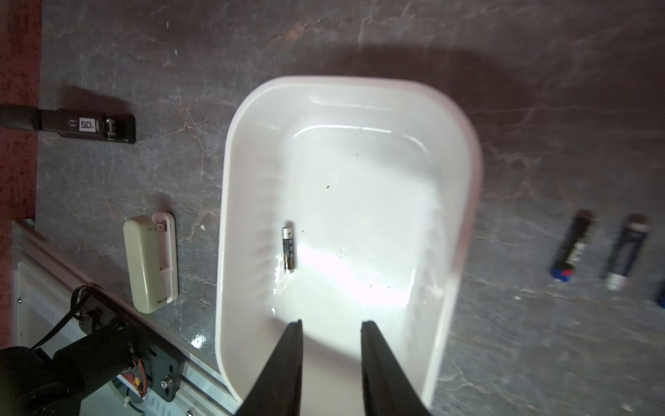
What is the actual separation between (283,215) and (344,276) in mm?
79

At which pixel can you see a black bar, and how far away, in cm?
(86, 124), 25.9 cm

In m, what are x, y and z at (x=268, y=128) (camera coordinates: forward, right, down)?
(0.178, -0.045, -0.054)

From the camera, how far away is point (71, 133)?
27.1 cm

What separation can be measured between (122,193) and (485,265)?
42.0 centimetres

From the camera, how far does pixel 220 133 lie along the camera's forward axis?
24.8 cm

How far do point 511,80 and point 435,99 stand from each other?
9.0 centimetres

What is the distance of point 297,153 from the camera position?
8.45 inches

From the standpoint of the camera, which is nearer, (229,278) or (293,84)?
(293,84)

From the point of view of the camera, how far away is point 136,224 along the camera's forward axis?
9.70 inches

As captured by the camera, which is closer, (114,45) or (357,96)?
(357,96)

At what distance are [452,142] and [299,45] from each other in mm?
157

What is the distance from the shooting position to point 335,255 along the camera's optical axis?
218 mm

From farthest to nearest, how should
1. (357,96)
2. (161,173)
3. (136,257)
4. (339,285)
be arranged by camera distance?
(161,173) > (136,257) > (339,285) > (357,96)

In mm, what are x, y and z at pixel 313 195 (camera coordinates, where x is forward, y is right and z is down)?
(218, -13, -8)

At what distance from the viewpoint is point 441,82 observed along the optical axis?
0.18 meters

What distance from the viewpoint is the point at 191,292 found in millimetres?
289

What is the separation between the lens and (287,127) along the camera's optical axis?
19.2 centimetres
